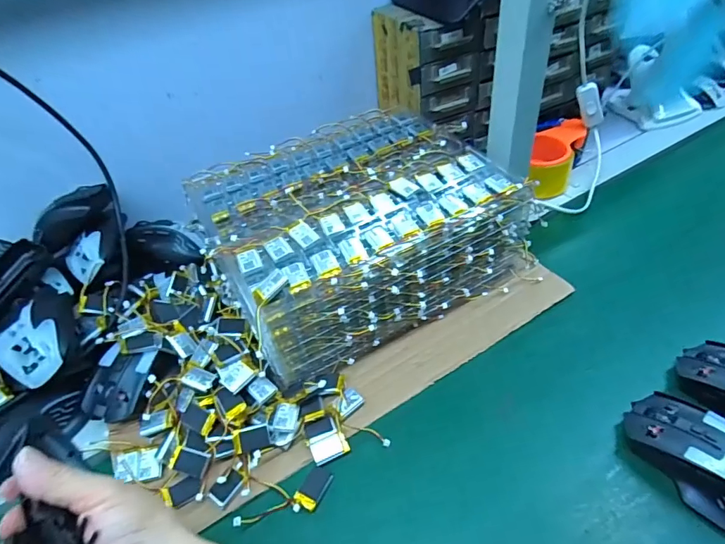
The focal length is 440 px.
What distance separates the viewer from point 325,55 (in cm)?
61.1

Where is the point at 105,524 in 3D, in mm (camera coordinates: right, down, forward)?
(-139, 136, 236)

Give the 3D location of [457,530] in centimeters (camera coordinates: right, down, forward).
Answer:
(7.3, 19.8, 33.6)

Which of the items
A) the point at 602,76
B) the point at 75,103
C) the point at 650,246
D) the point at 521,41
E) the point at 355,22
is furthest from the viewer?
the point at 602,76

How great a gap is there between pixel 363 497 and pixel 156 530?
0.548ft

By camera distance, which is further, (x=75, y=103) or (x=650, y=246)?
(x=650, y=246)

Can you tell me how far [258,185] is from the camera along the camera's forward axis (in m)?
0.490

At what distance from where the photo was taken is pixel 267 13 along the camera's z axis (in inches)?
22.39

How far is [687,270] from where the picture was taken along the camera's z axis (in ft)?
1.704

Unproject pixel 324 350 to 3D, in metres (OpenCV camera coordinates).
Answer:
(-0.036, 0.074, 0.412)

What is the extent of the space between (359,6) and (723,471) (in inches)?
25.40

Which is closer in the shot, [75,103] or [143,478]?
[143,478]

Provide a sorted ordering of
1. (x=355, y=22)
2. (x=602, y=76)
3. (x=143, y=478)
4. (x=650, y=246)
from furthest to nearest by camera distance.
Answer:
(x=602, y=76), (x=355, y=22), (x=650, y=246), (x=143, y=478)

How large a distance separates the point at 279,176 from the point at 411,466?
330 millimetres

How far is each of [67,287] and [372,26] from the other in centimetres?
52.4

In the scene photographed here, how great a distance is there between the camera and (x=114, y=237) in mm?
528

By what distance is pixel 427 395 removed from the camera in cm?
41.7

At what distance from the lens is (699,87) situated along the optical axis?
0.738m

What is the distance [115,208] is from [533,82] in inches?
19.59

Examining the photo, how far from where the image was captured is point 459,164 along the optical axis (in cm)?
47.9

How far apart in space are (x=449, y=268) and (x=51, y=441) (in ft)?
1.135

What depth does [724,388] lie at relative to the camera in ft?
1.187

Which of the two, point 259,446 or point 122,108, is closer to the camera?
point 259,446
